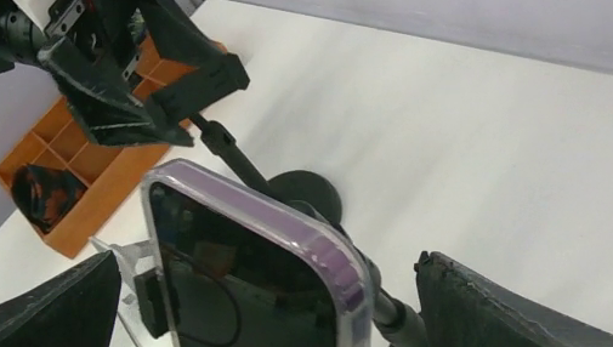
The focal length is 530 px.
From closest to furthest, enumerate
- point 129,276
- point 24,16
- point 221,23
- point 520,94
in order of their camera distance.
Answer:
point 24,16 < point 129,276 < point 520,94 < point 221,23

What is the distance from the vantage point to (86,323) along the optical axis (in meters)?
0.117

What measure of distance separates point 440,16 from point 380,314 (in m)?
0.420

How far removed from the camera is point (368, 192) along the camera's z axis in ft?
1.698

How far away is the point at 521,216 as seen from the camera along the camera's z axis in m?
0.437

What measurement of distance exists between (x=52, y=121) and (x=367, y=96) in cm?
52.2

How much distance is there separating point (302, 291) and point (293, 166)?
456 mm

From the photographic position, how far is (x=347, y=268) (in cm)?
12.5

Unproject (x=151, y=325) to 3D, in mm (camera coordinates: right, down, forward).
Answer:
(-55, 54, 179)

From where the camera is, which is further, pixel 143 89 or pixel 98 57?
pixel 143 89

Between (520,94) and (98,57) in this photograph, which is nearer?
(98,57)

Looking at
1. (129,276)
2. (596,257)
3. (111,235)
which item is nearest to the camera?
(596,257)

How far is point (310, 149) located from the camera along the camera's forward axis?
0.587 metres

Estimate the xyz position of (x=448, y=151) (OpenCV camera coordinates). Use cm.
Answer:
(13.3, -2.0, 50.7)

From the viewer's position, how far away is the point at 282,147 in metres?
0.609

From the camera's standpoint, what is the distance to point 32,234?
732mm

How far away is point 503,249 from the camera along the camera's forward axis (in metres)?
0.427

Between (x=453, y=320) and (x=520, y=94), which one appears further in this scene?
(x=520, y=94)

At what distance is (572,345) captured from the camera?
0.267ft

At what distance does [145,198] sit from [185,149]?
1.781 ft

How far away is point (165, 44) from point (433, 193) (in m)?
0.269

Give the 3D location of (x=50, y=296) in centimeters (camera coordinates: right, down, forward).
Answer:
(-5.2, 2.5, 10.2)

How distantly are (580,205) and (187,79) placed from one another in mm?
316
